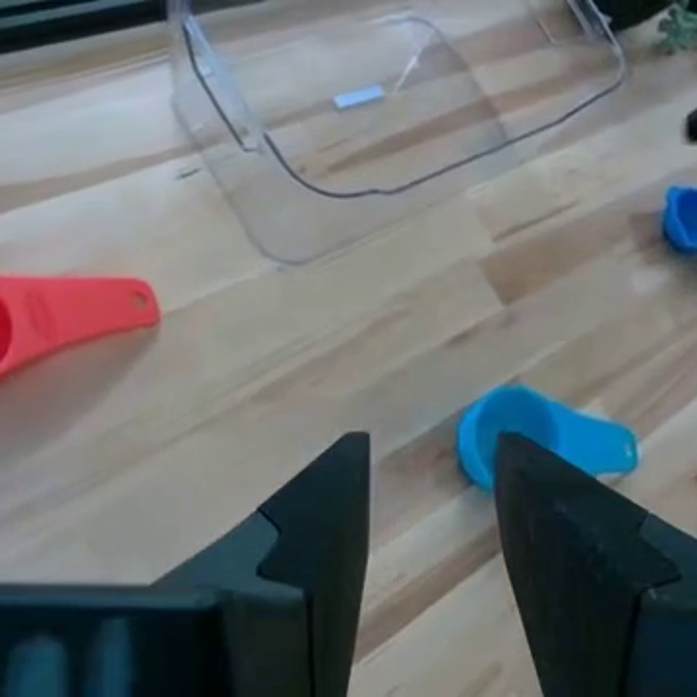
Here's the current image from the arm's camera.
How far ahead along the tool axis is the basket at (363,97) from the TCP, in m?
0.392 meters
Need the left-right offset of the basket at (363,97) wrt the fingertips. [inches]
left 1.1 inches
